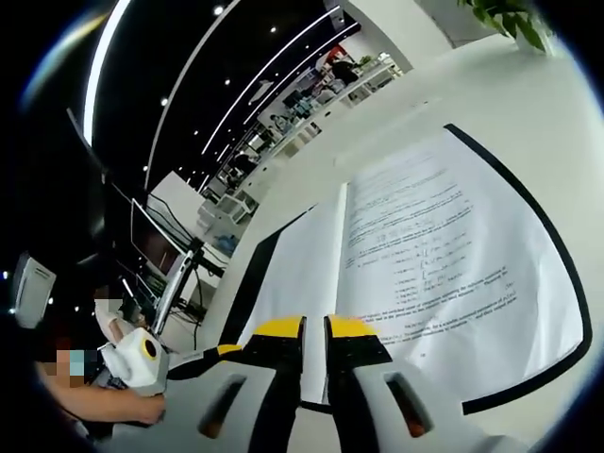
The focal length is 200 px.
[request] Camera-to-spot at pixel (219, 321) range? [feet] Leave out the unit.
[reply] 1.3
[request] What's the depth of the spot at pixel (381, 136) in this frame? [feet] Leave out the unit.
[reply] 1.2
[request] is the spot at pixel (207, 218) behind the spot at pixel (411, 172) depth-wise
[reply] yes
